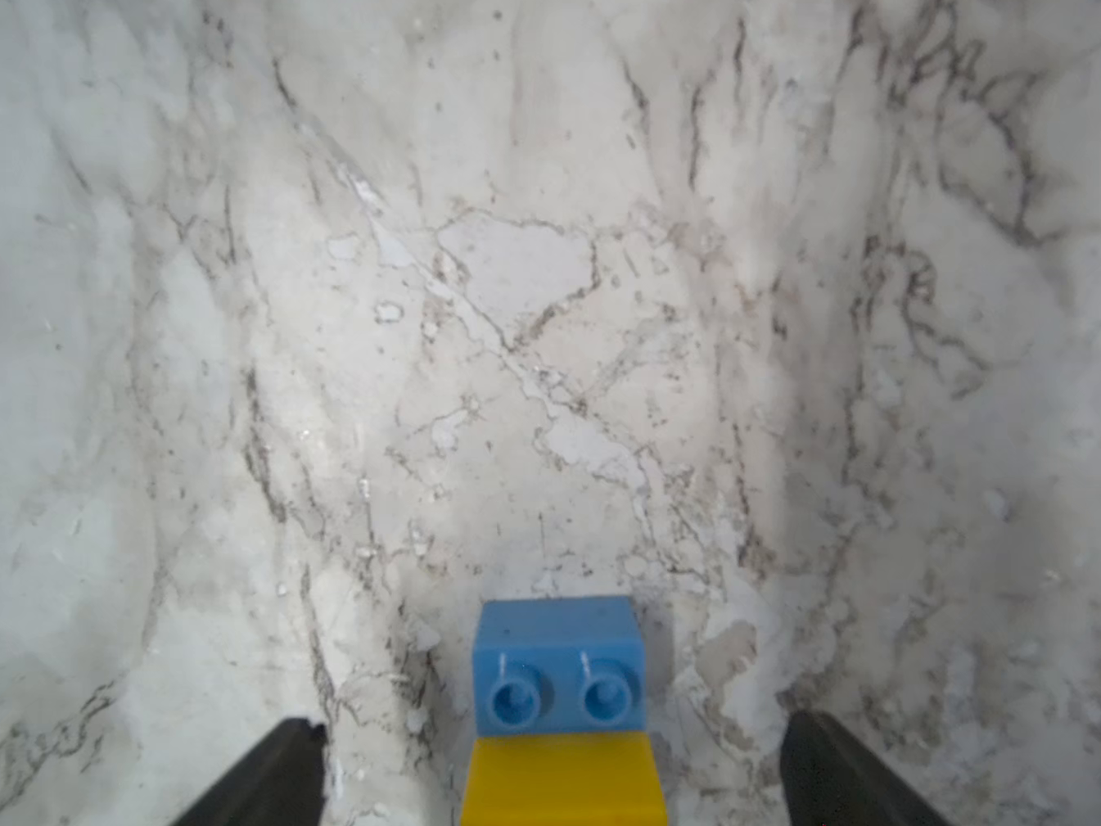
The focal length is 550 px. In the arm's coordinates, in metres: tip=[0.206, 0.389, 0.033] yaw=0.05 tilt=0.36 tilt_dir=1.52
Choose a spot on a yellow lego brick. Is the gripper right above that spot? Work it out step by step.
Yellow lego brick: pixel (566, 808)
Going straight down, the gripper lands at: (543, 752)
Offset right in the picture: about 0.003 m
Offset up in the picture: about 0.000 m
Picture right, in the arm's axes = (cos(yaw), sin(yaw)) = (cos(0.05), sin(0.05)) = (0.999, 0.050)
Picture up, in the arm's axes = (-sin(yaw), cos(yaw)) = (-0.050, 0.999)
Move = offset right * picture right + offset up * picture up = 0.003 * (0.999, 0.050) + 0.000 * (-0.050, 0.999) = (0.003, 0.000) m
Goal = tip + move = (0.206, 0.389) + (0.003, 0.000) = (0.209, 0.389) m
Length of the move = sqrt(0.003^2 + 0.000^2) = 0.003 m
Lined up (within 0.02 m)? 0.003 < 0.02, so yes
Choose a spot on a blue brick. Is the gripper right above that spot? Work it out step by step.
Blue brick: pixel (561, 652)
Going straight down, the gripper lands at: (543, 752)
Offset right in the picture: about 0.003 m
Offset up in the picture: about 0.015 m
Picture right, in the arm's axes = (cos(yaw), sin(yaw)) = (cos(0.05), sin(0.05)) = (0.999, 0.050)
Picture up, in the arm's axes = (-sin(yaw), cos(yaw)) = (-0.050, 0.999)
Move = offset right * picture right + offset up * picture up = 0.003 * (0.999, 0.050) + 0.015 * (-0.050, 0.999) = (0.002, 0.015) m
Goal = tip + move = (0.206, 0.389) + (0.002, 0.015) = (0.208, 0.404) m
Length of the move = sqrt(0.002^2 + 0.015^2) = 0.015 m
Lined up (within 0.02 m)? 0.015 < 0.02, so yes
